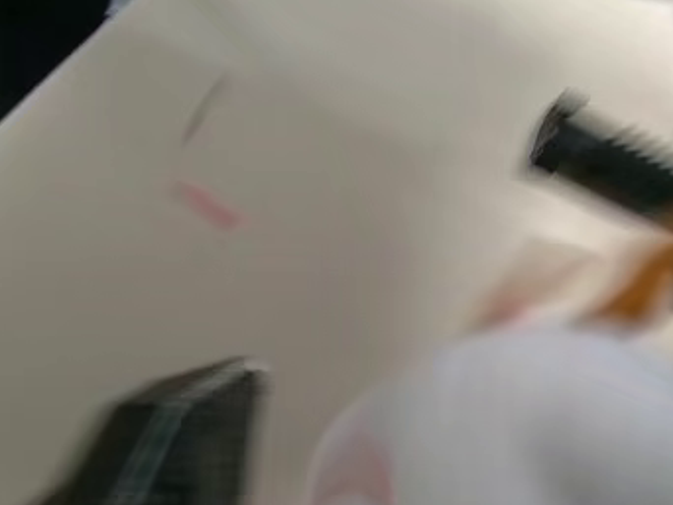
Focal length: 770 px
With pixel 557,496 as zero, what's the depth of pixel 193,246, in metres? Round it. Number only. Answer: 0.11
whether pixel 656,199 is farther from the viewer than pixel 422,447
(Y/N) Answer: Y
Calculate the distance from pixel 193,246 to pixel 422,447. In metres, please. Round it. Number only. Answer: 0.11
pixel 489,476 further than 0.2 metres from cam
(Y/N) Answer: N
